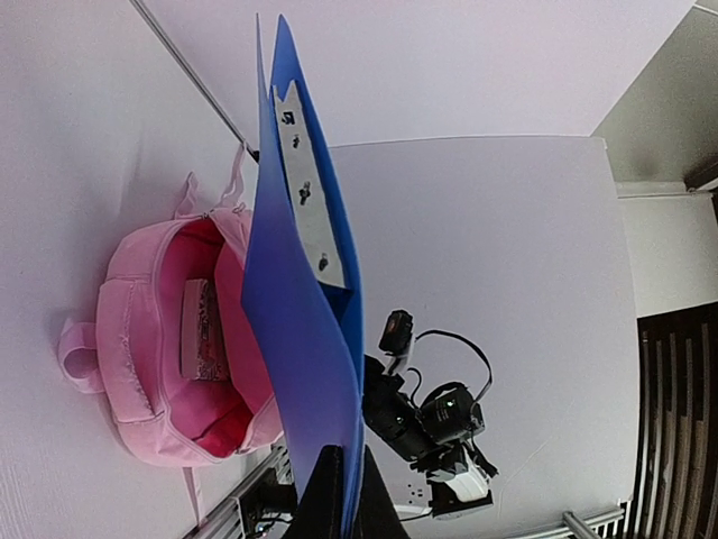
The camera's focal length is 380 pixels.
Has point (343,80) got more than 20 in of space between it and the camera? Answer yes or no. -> Yes
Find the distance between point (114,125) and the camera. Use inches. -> Close to 14.4 in.
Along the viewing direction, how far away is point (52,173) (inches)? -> Maybe 10.7 in.
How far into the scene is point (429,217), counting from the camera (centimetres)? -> Point (429,217) sits about 91.0 cm away.
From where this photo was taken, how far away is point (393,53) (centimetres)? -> It's 60.9 cm away.
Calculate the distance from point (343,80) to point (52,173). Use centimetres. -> The distance is about 55.7 cm.
